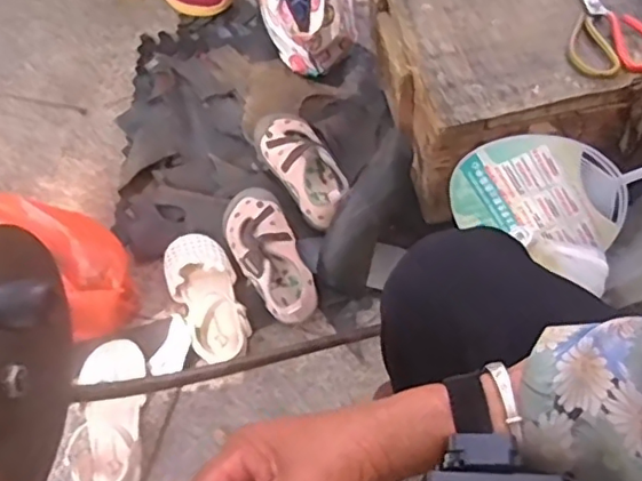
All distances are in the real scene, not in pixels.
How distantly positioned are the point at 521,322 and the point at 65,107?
85.7cm

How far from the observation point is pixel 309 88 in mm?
942

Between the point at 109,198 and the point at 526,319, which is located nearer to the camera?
the point at 526,319

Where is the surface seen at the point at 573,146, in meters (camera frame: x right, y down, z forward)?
(0.284, -0.105, 0.691)

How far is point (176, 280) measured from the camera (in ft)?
2.73

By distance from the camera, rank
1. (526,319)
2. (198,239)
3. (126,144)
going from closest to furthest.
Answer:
(526,319) < (198,239) < (126,144)

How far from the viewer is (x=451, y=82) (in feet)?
2.28

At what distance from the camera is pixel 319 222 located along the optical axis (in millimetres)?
825

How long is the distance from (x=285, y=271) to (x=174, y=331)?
0.16 m

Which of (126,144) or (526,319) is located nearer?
(526,319)

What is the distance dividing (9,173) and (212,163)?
0.32 metres

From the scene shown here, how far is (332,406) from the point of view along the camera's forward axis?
0.80m

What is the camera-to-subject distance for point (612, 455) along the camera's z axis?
31.6cm

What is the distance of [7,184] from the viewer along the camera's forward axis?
38.50 inches

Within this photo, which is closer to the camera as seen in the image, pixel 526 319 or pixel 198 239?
pixel 526 319

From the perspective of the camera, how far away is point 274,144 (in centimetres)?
85.7

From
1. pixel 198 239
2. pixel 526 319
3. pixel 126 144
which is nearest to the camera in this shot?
pixel 526 319

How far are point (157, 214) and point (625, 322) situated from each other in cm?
67.3

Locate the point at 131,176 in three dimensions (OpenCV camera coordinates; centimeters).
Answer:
(-25.3, -8.9, 91.6)

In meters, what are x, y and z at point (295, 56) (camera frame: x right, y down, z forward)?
(-0.033, -0.277, 0.970)

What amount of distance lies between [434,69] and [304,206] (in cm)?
24.1

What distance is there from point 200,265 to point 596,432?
59.2 cm

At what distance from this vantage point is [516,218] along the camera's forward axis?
774 mm
